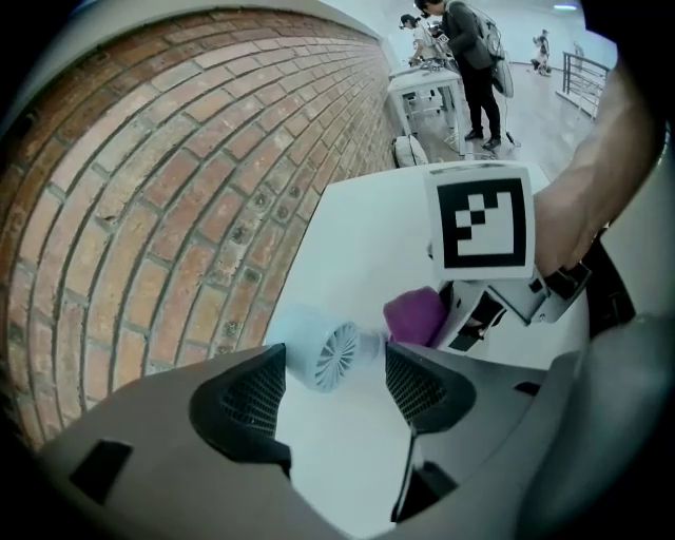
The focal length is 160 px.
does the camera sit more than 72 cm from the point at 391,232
Nope.
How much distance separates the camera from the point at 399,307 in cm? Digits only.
18.5
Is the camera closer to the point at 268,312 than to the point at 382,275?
Nope.
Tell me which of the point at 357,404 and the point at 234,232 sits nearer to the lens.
point at 357,404
